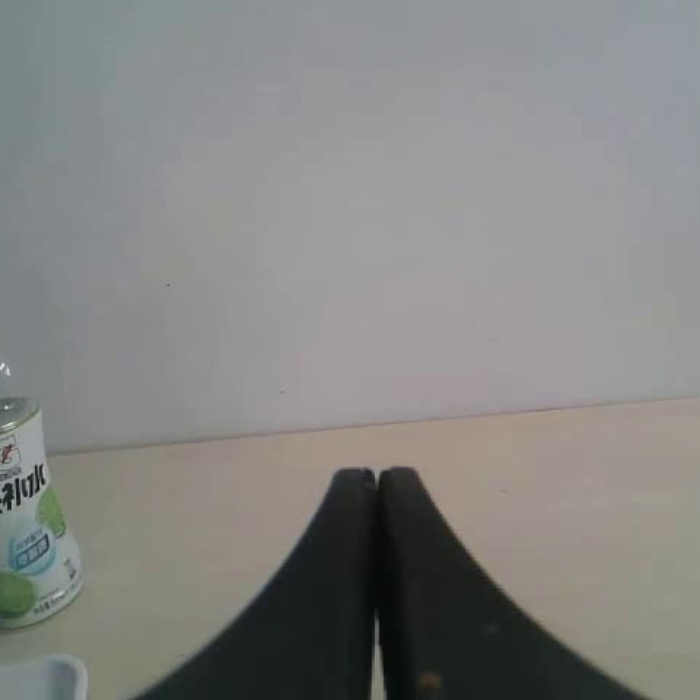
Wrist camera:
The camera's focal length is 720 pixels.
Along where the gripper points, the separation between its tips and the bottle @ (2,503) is 287 mm.
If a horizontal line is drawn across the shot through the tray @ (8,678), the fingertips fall above it.
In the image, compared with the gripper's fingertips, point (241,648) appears lower.
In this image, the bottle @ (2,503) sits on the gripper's left.
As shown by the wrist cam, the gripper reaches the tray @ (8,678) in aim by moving down.
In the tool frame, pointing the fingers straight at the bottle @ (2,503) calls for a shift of 228 mm left and 189 mm down.
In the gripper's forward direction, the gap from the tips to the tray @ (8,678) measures 227 mm.
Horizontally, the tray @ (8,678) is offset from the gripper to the left.
